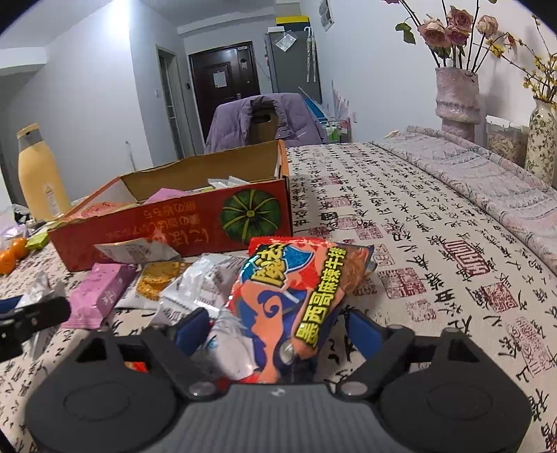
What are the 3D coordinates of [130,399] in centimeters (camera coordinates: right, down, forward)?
(-3.5, 3.4, 4.6)

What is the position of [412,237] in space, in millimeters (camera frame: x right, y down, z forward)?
(137, -15, 244)

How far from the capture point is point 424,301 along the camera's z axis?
171 millimetres

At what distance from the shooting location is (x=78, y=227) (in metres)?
0.236

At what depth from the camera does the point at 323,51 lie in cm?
202.7

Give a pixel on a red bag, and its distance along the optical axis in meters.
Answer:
[296, 293], 0.135 meters

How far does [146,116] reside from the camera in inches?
91.47

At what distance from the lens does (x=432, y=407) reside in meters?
0.043

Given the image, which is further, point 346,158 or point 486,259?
point 346,158

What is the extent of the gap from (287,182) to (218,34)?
493.1 centimetres

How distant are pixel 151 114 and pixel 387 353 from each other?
325.0 centimetres

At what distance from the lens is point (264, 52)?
11.686 ft

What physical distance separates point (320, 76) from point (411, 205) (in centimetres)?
284.1

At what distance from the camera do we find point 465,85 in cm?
41.2

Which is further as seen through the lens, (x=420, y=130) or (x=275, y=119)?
(x=275, y=119)

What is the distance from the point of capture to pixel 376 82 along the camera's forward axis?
1.173 metres

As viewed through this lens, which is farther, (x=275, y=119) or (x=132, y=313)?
(x=275, y=119)

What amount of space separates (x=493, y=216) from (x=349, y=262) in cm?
26.1
